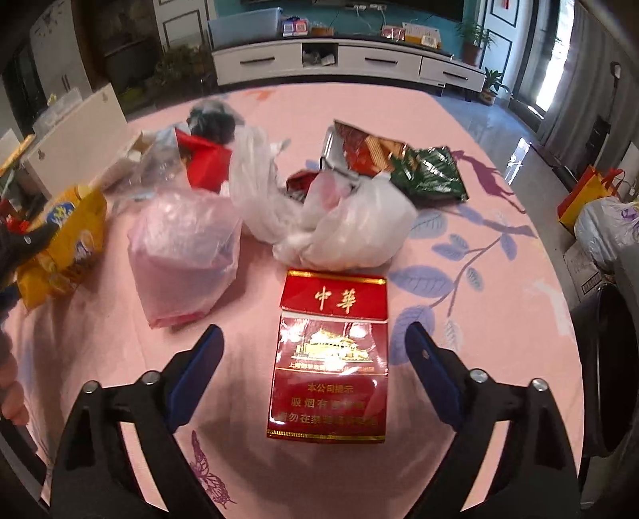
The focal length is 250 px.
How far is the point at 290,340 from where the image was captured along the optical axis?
0.384 feet

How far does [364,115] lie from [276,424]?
1.129 ft

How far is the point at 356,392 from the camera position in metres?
0.103

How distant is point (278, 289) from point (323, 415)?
0.084 metres

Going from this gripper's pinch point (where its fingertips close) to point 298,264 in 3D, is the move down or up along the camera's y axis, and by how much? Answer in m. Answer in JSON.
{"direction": "up", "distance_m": 0.034}

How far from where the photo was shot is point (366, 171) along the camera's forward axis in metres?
0.151

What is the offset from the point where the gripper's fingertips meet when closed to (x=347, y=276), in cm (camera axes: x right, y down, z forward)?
(1.6, -2.7, 0.6)

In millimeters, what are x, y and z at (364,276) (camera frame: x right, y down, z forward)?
(26, 9, 135)

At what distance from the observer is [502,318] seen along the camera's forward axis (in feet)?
0.458

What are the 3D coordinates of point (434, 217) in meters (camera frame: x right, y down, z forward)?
(0.099, -0.036, 0.189)

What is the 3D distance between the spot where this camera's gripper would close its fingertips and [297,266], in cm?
3.6

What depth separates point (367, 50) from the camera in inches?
46.88

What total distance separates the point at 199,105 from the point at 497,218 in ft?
1.152

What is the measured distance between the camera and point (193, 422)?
10.8 cm

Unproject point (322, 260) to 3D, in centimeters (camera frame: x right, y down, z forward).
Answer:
(0.3, 0.0, 12.5)

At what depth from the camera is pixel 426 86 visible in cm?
141.1

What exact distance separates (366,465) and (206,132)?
0.317 meters

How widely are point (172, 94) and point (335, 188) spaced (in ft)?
5.853

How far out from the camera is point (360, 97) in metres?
0.326

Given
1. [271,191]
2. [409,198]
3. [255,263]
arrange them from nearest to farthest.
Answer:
[271,191] → [255,263] → [409,198]

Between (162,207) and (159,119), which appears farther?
(159,119)

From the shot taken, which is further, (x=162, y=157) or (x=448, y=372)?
(x=162, y=157)

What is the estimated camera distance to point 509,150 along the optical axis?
1079 mm

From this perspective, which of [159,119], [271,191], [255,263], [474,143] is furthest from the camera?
[159,119]

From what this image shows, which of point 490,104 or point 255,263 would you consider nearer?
point 255,263

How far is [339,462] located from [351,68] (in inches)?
74.44

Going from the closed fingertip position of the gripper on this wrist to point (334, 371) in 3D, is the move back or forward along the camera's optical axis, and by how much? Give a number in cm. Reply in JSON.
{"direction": "back", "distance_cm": 2.0}
